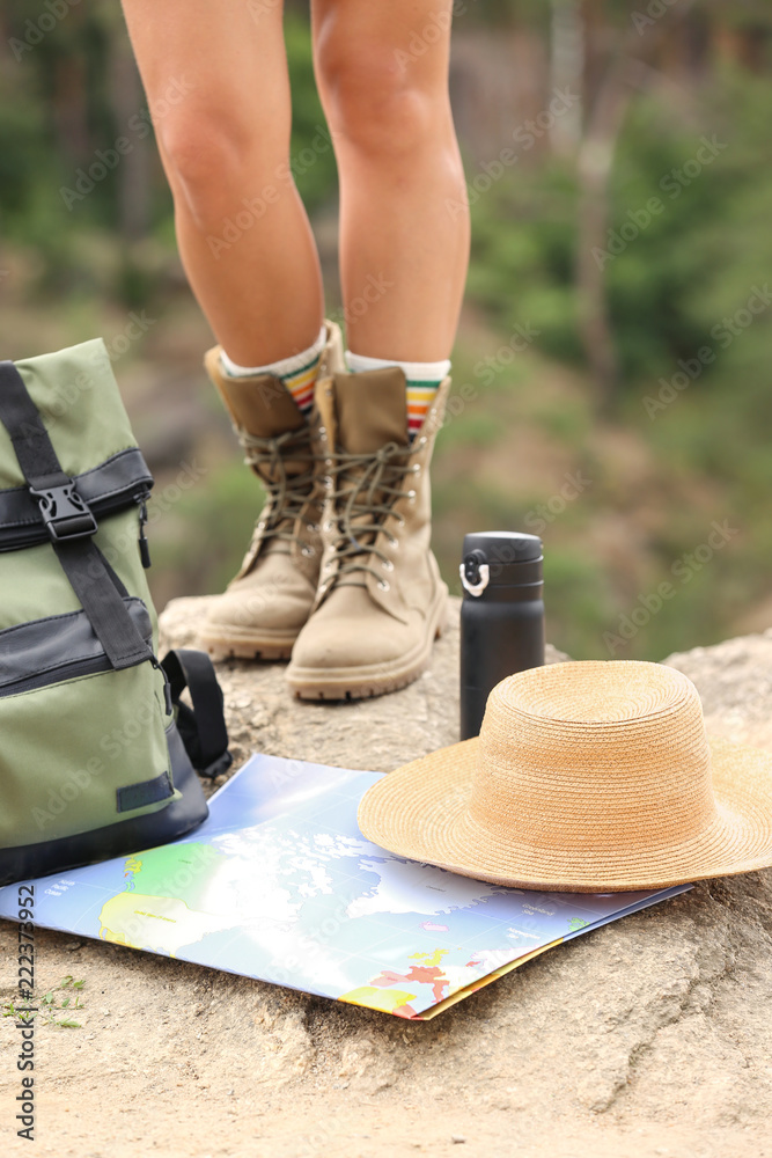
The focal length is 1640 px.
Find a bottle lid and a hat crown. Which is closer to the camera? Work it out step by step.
Bottle lid: pixel (500, 559), depth ≈ 119.9 cm
Hat crown: pixel (594, 757), depth ≈ 100.4 cm
Compare the depths: 100.4 < 119.9
Answer: hat crown
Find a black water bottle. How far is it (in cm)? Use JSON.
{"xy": [498, 616], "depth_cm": 121.0}
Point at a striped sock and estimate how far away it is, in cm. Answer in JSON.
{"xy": [416, 383], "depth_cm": 133.4}
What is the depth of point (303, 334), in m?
1.35
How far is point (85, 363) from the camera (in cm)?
113.5
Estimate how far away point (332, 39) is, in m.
1.27
